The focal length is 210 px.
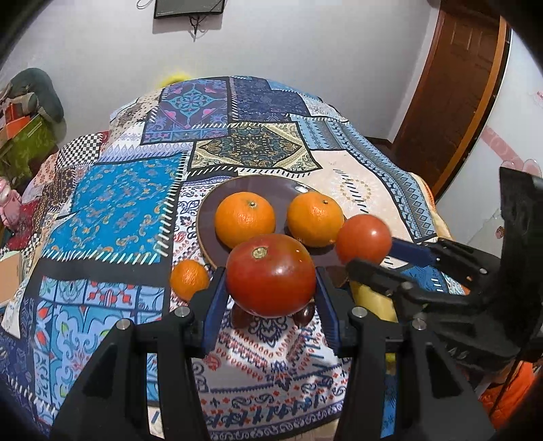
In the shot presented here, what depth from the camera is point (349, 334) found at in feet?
0.218

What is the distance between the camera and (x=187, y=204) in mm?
253

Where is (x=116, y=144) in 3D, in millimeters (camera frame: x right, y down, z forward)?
(-339, -162, 338)

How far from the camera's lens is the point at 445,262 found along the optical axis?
12.5 cm

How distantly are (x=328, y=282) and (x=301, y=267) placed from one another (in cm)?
1.6

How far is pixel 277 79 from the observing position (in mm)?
1220

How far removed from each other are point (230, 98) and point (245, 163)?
249 mm

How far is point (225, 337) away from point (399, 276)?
143 millimetres

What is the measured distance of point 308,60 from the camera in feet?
3.780

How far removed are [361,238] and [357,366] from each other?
0.344 ft

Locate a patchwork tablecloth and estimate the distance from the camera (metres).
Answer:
(115, 210), 0.224 metres

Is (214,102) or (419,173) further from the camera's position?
(419,173)

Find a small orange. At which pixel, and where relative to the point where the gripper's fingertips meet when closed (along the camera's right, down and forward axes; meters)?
(188,279), offset (-0.071, 0.017, 0.032)

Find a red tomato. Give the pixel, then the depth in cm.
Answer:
(270, 275), 9.6 cm

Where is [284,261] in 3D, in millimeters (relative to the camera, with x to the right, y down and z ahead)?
(6, 20, 100)

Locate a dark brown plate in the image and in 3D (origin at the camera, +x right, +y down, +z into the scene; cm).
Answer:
[271, 189], at (-0.1, -4.1, 29.4)

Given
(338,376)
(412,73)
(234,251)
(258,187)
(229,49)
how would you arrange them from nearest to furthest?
(234,251), (338,376), (258,187), (229,49), (412,73)

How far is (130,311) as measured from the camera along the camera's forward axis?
0.145 meters

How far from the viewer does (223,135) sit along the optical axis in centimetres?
41.6

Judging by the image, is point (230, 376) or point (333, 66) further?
point (333, 66)

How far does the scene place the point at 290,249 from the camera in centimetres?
10.6
